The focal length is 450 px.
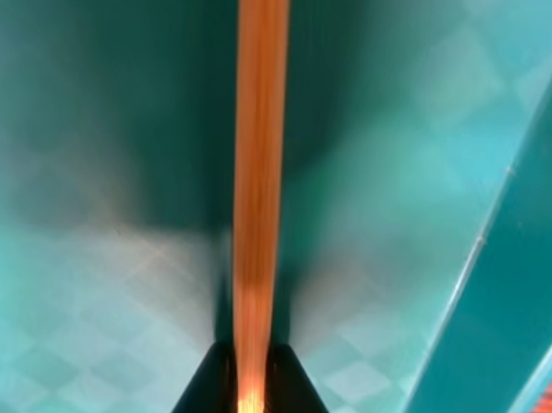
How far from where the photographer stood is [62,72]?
6.6cm

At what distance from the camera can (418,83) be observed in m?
0.070

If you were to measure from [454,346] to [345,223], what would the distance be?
0.039 metres

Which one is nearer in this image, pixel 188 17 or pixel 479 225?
pixel 188 17

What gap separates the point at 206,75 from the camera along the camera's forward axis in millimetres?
68

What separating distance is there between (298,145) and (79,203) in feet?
0.131

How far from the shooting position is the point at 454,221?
0.085m

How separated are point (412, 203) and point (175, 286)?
0.048m

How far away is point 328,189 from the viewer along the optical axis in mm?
80

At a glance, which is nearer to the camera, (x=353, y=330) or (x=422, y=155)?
(x=422, y=155)

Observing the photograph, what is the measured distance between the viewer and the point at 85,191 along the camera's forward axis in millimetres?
77

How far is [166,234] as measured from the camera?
8.2cm

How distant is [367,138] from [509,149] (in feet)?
0.080

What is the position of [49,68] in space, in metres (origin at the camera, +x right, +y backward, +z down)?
(-0.034, -0.065, -0.021)

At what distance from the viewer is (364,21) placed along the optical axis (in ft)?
0.213

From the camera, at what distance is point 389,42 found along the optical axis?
0.067m

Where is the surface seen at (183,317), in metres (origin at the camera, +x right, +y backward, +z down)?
(-0.020, -0.093, 0.023)

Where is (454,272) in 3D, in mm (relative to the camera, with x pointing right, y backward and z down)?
(35, -91, 13)

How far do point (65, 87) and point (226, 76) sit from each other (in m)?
0.025

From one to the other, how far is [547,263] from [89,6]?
0.083 metres

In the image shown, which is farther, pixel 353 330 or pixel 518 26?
pixel 353 330
